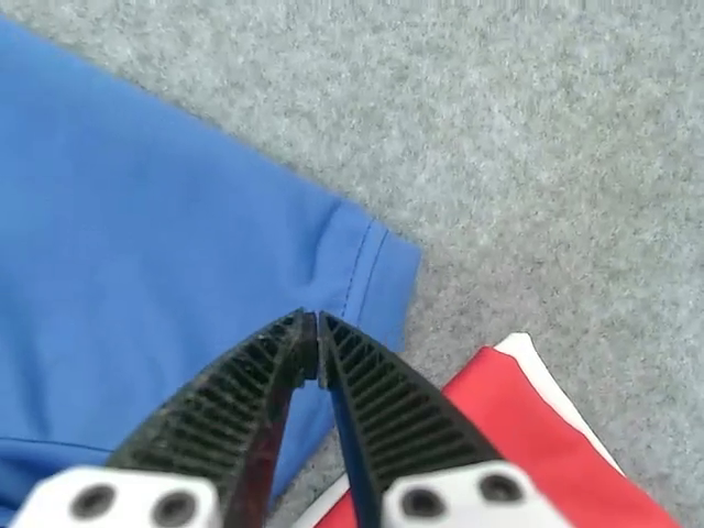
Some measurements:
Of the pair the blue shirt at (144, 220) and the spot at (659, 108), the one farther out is the spot at (659, 108).
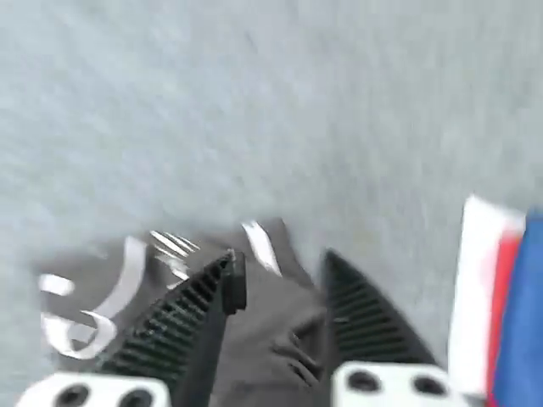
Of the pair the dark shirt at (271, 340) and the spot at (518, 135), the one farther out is the spot at (518, 135).
